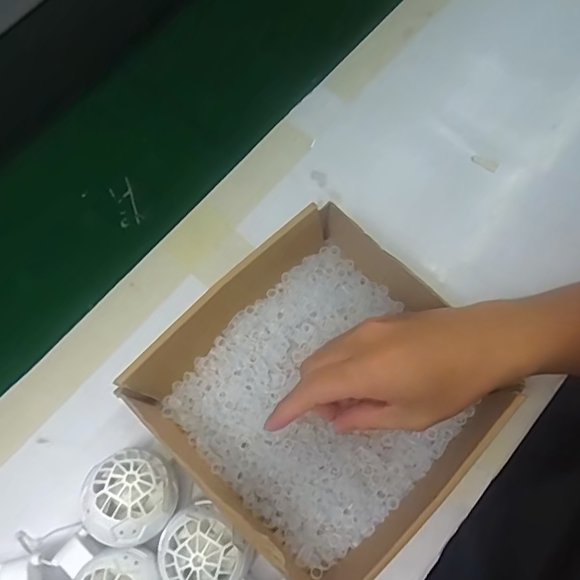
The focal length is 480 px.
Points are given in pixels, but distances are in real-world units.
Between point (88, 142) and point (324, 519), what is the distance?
61.6cm

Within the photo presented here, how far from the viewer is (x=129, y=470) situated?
0.332 metres

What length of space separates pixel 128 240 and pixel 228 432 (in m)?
0.202

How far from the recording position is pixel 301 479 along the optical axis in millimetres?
358

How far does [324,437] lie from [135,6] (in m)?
0.544

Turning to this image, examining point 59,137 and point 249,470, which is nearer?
point 249,470

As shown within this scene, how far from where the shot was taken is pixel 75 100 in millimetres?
704

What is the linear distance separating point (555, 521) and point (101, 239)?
0.478 metres

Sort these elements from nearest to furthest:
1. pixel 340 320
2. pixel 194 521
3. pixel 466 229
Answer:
pixel 194 521 → pixel 340 320 → pixel 466 229

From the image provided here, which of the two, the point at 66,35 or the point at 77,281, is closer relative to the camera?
the point at 77,281

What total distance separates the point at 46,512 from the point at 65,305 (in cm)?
17.4

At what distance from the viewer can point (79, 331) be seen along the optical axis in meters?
0.412

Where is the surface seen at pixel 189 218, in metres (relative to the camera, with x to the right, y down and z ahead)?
(-0.085, -0.061, 0.421)

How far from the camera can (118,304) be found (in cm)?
42.0

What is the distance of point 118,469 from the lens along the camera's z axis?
331 mm

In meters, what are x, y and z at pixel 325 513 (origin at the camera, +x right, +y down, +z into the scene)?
(0.027, 0.164, 0.351)

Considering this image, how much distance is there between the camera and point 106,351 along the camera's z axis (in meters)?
0.419

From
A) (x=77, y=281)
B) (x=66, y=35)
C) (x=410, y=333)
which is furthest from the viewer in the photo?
(x=66, y=35)

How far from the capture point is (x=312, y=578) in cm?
34.4

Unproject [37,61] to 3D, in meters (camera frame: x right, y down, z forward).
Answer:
(-0.341, -0.309, 0.678)

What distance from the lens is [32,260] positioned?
0.455 m

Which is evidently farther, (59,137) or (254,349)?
(59,137)

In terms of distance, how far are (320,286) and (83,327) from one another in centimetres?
20.1
